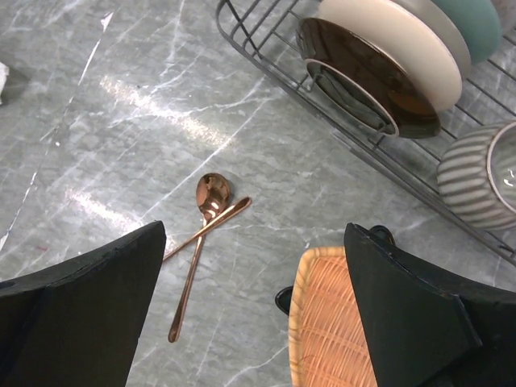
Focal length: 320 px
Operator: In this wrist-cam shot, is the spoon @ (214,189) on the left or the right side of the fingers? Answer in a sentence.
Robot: The spoon @ (214,189) is positioned to the gripper's left.
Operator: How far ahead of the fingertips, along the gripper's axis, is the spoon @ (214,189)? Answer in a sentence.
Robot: The fingertips would come level with the spoon @ (214,189) after a forward move of 14.5 centimeters.
